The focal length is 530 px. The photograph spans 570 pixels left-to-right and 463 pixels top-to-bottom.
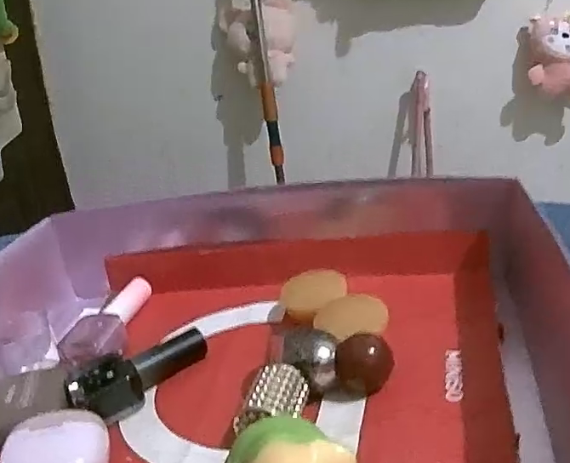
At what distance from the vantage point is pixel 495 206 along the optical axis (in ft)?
0.929

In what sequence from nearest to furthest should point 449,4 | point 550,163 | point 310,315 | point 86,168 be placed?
point 310,315 < point 449,4 < point 550,163 < point 86,168

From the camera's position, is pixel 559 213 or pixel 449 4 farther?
pixel 449 4

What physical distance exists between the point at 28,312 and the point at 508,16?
1.326 metres

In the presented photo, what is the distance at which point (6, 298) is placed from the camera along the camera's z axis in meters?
0.308

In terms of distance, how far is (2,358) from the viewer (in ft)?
0.951

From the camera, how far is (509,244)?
0.918ft

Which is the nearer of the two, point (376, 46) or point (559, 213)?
point (559, 213)

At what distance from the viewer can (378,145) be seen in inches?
55.72

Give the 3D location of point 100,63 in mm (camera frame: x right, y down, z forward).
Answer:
(-538, -511, 1416)

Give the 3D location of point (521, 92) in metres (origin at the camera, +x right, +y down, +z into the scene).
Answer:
(0.622, -0.408, 1.291)

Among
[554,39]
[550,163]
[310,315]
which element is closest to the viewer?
[310,315]

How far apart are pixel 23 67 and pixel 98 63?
0.224m

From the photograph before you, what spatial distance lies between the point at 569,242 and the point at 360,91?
1.088m

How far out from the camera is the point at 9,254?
316 millimetres

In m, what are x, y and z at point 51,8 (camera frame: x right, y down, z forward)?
(-0.698, -0.698, 1.359)

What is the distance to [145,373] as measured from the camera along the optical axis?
0.832 ft

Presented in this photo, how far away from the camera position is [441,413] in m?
0.205

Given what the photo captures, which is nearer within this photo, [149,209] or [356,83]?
[149,209]

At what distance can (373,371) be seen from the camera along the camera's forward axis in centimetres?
21.8

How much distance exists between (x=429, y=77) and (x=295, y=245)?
3.774ft

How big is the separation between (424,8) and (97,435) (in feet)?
4.342

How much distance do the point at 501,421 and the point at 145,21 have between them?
1.434 metres
